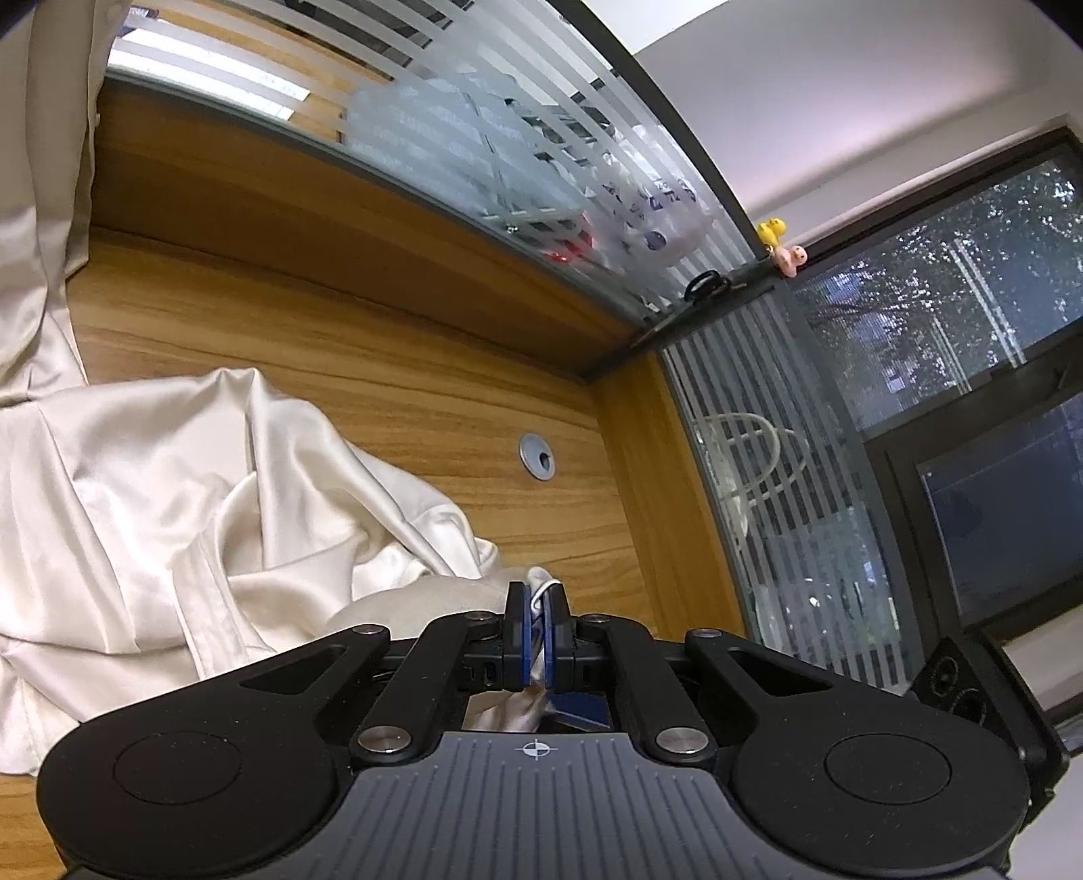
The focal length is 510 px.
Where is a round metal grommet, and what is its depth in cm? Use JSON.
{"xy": [535, 453], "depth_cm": 54.8}
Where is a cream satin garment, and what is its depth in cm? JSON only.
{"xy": [186, 530], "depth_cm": 23.6}
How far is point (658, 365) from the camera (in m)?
0.637
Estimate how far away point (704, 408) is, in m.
0.604
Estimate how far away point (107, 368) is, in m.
0.232
